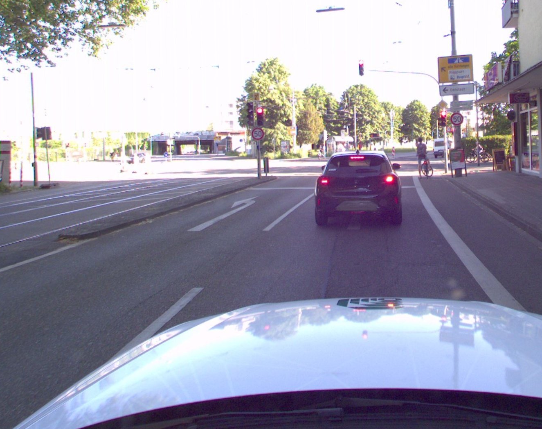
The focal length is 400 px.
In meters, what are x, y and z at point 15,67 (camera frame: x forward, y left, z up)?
(23.52, 12.95, 7.78)

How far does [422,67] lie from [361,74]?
14.0ft

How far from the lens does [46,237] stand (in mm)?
8294

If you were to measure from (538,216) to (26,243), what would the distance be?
29.1 ft

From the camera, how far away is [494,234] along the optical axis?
6.11 m

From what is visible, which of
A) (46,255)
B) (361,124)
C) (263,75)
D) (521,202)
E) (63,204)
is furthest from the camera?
(361,124)

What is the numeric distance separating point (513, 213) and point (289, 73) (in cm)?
5627

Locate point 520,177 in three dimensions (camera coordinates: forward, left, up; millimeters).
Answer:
(12722, -8993, 1154)

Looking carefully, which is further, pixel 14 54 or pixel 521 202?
pixel 14 54

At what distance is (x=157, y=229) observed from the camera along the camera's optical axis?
846cm

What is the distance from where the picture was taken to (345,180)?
7.25 m

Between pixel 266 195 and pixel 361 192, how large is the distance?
6.23 m

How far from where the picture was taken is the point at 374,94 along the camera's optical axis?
70.9m

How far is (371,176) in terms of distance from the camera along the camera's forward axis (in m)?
7.12

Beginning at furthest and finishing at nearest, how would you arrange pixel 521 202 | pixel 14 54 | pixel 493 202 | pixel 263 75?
pixel 263 75
pixel 14 54
pixel 493 202
pixel 521 202

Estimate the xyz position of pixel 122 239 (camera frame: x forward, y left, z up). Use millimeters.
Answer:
(7641, 2373, -357)

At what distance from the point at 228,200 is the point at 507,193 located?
309 inches

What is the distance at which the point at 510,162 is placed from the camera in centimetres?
1697

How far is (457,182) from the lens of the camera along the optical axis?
525 inches

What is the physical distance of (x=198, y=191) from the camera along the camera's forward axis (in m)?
15.1

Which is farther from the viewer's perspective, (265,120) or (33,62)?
(265,120)

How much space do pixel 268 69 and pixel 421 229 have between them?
5591cm

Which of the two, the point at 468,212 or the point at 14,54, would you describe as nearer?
the point at 468,212
